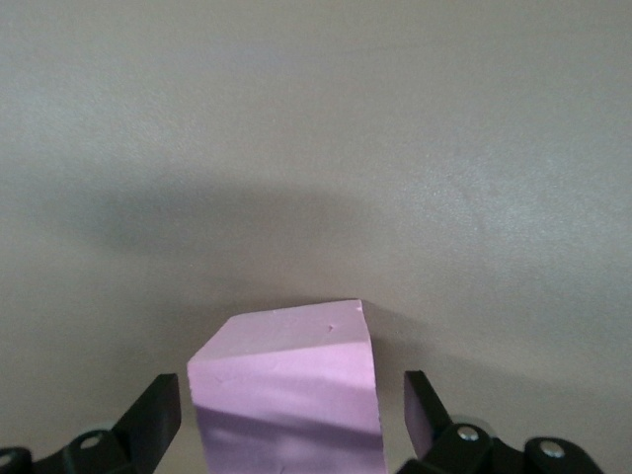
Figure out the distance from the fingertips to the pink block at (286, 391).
I estimate 0.040 m.

